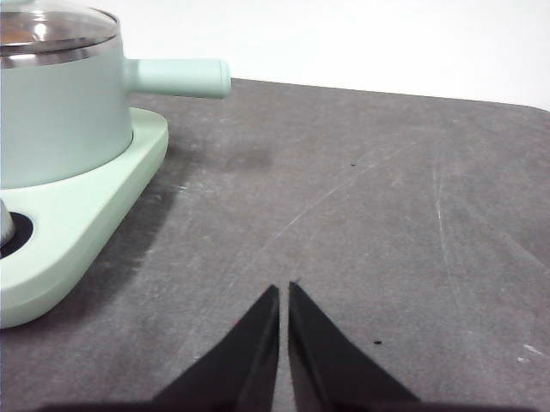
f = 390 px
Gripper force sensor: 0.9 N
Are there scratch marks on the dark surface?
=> Yes, there are
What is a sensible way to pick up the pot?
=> Grip its handle and keep it level
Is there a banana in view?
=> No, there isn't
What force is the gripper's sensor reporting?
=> 0.9 N
I'd like the distance from the camera to the table near (387, 214).
=> 37.0 centimeters
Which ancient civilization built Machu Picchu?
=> The Inca
Can you see whether pixel (121, 312) or pixel (224, 190) is farther from the camera?
=> Pixel (224, 190)
